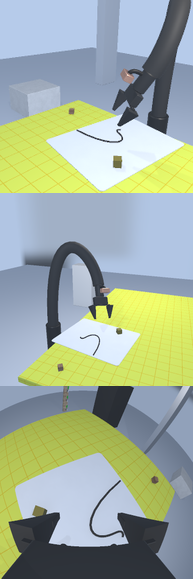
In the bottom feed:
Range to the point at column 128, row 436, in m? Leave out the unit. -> 1.646
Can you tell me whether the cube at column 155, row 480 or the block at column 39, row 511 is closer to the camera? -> block
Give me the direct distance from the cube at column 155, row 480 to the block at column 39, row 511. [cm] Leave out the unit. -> 40.0
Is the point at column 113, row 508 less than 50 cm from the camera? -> Yes.
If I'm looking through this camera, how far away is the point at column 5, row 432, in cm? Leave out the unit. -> 106.5
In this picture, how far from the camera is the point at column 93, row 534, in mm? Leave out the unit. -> 219
